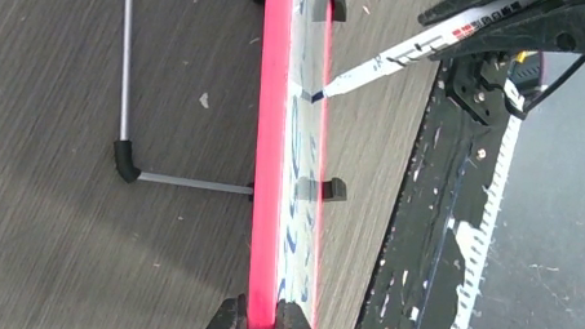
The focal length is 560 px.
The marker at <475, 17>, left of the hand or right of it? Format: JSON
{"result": "right"}

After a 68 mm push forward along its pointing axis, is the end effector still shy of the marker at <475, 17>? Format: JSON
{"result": true}

